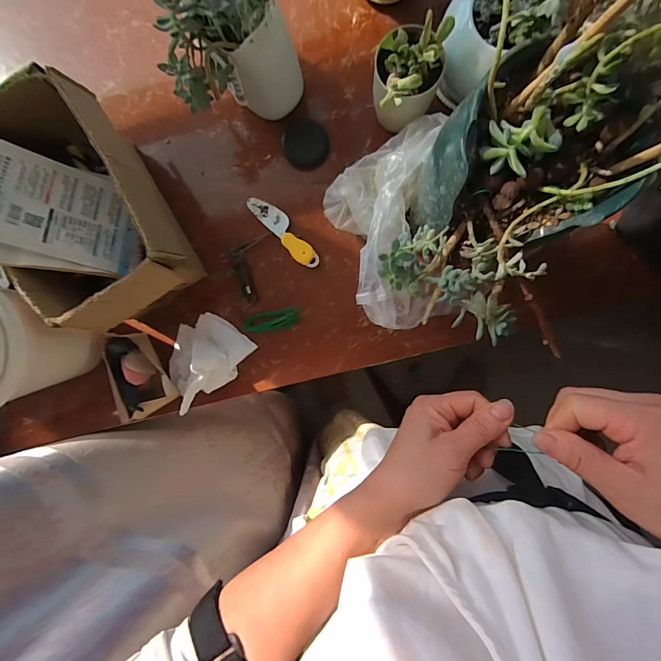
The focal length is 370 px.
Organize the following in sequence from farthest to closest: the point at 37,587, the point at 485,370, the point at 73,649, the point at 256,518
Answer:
1. the point at 485,370
2. the point at 256,518
3. the point at 37,587
4. the point at 73,649

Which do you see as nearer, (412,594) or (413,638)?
(413,638)

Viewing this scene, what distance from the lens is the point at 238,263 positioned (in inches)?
20.93

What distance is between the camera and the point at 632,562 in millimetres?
211

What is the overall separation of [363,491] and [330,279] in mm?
312

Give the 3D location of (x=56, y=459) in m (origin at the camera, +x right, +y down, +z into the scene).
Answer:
(-0.328, 0.154, 0.446)

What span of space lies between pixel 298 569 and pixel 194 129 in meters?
0.549

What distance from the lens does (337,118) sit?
0.515 m

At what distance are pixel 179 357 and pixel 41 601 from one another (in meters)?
0.289

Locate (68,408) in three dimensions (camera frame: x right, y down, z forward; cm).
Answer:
(-40.6, 12.0, 57.8)

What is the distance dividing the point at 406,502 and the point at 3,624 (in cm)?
36.6

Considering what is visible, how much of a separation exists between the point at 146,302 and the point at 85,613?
307 millimetres

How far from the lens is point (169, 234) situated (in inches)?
16.77

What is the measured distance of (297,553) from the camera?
0.889 ft

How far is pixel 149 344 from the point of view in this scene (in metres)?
0.531

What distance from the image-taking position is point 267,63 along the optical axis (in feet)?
1.352

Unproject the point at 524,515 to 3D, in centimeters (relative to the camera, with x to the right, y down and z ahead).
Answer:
(12.2, 11.6, 23.4)

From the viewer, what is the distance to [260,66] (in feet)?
1.360

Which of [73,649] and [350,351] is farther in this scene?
[350,351]

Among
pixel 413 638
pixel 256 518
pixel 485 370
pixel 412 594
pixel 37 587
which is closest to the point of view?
pixel 413 638

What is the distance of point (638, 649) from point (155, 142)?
0.670 m

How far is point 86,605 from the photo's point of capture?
13.84 inches

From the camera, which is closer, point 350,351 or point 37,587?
point 37,587
